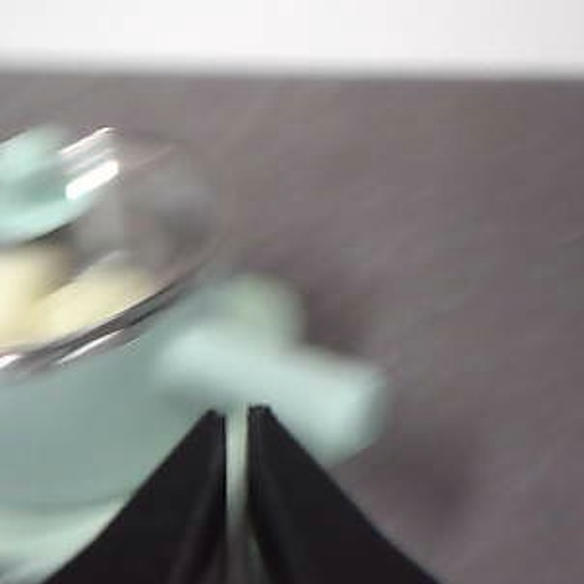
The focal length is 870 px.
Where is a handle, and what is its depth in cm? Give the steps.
Pixel: (325, 395)
Endpoints: (164, 358), (381, 422)
Size in the image = √((381 - 164)² + (422 - 358)²) = 226 px
True size ≈ 9.0 cm
Distance from the camera = focal length · true size / size in the image = 870 · 9.0 / 226 = 34.6 cm
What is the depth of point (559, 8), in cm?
72.4
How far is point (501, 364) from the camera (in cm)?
48.5
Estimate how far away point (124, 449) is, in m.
0.36
